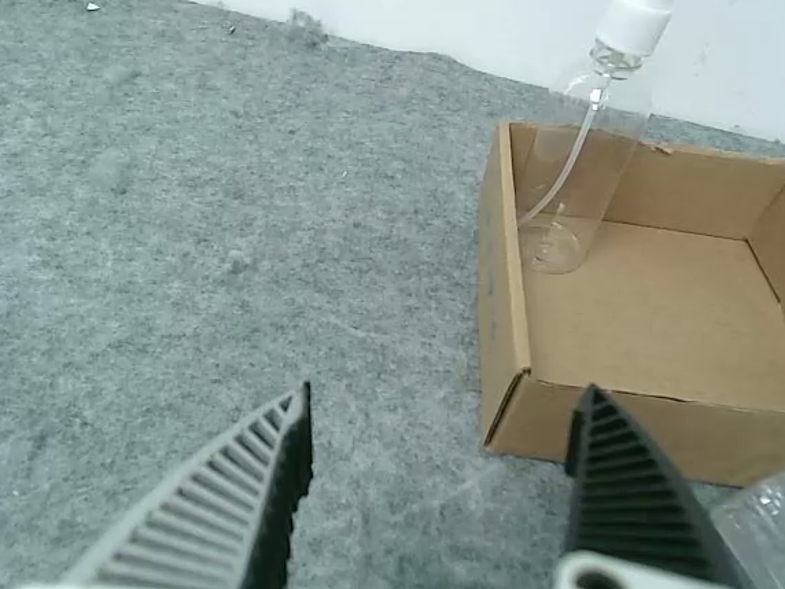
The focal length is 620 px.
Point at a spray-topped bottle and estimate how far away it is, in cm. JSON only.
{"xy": [579, 155], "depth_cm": 26.2}
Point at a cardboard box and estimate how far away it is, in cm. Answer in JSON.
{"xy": [692, 309], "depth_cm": 29.4}
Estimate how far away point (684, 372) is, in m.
0.270
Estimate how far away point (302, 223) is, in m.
0.304
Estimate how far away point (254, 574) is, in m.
0.080
